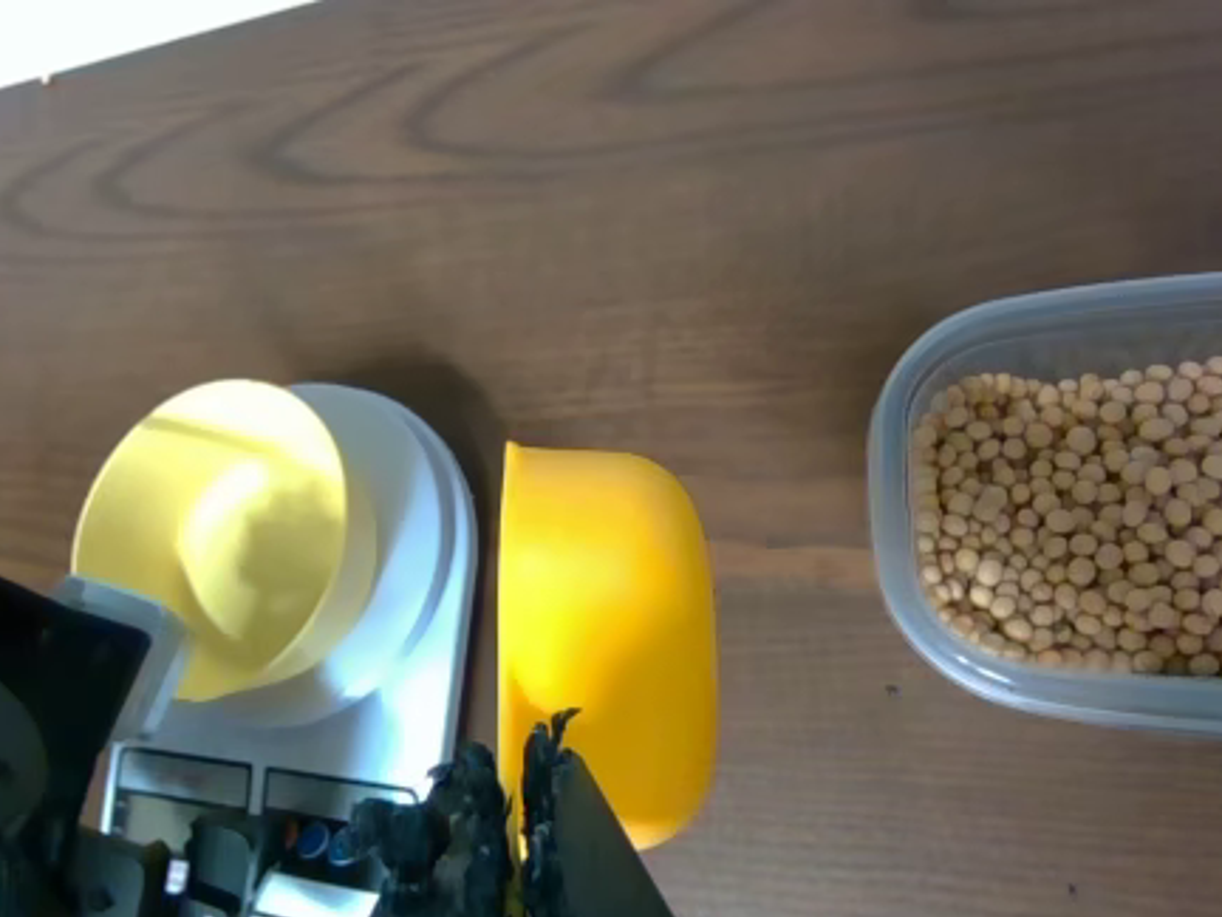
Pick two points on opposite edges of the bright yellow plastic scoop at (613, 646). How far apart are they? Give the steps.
Actual size: about 2.7 cm
Endpoints: (499, 646), (714, 646)
Apparent size = 714 - 499 = 215 px
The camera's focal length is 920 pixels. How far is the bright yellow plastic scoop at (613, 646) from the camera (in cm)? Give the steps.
Depth = focal length * actual size / apparent size = 920 * 2.7 / 215 = 11.6 cm
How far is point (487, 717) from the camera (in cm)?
35.7
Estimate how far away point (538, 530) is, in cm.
11.9
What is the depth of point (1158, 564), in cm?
24.6
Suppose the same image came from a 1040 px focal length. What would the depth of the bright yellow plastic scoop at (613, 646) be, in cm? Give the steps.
Depth = focal length * actual size / apparent size = 1040 * 2.7 / 215 = 13.1 cm
